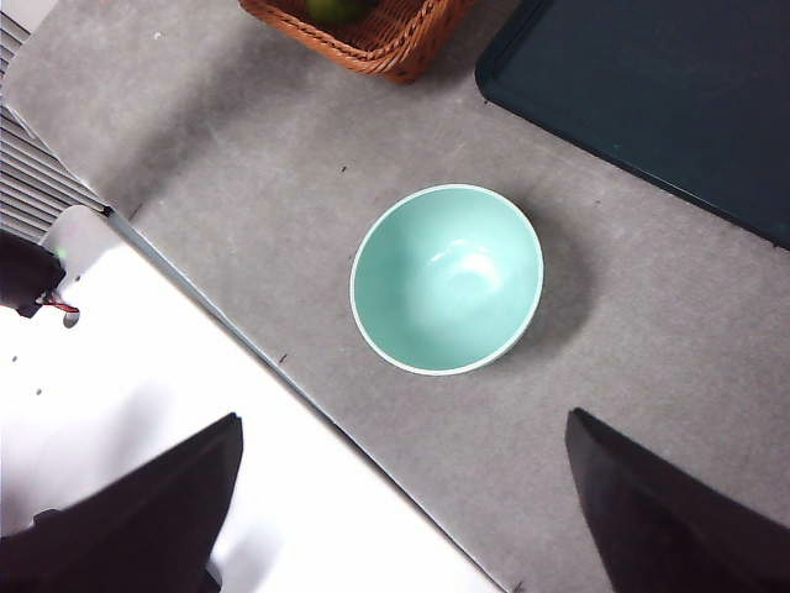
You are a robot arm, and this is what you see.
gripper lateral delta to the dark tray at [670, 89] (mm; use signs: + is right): +177
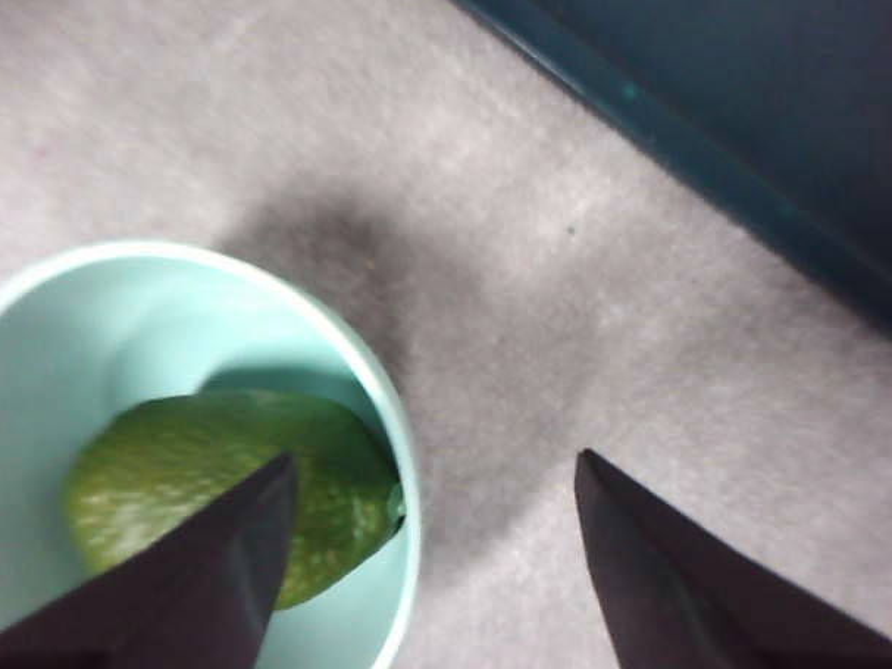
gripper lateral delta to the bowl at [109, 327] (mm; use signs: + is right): -88
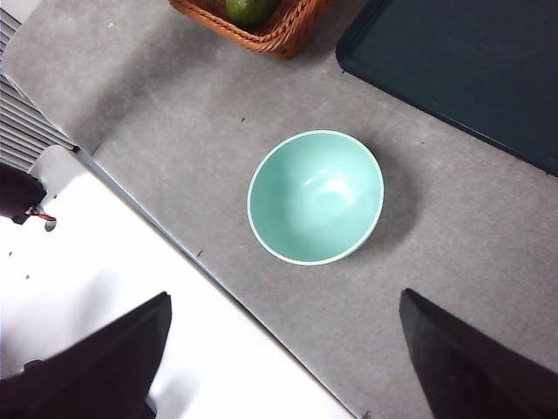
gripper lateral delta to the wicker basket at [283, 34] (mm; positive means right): -2
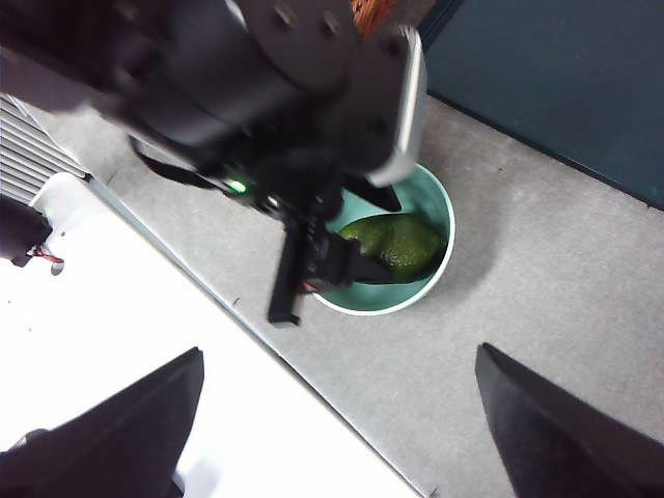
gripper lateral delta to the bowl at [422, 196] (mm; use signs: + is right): +62
